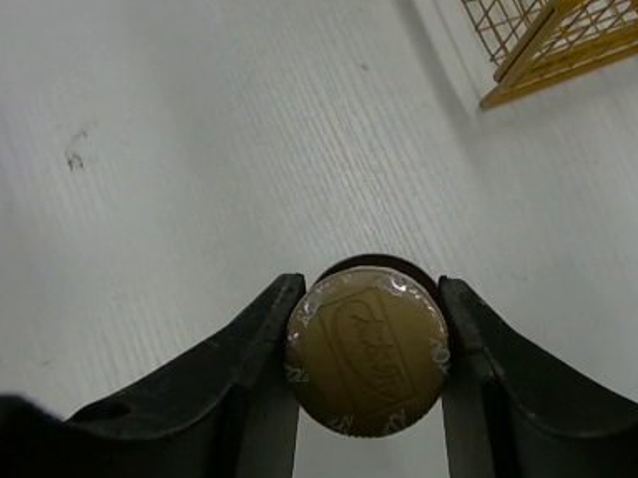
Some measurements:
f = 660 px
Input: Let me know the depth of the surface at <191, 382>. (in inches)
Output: 3.4 inches
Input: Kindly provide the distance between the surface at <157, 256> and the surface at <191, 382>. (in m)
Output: 0.197 metres
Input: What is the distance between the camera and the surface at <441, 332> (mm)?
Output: 108 millimetres
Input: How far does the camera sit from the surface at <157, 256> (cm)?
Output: 27.7 centimetres
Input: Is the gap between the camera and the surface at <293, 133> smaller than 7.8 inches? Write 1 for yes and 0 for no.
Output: 0
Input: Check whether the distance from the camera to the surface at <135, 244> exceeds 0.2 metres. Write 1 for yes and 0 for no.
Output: 1
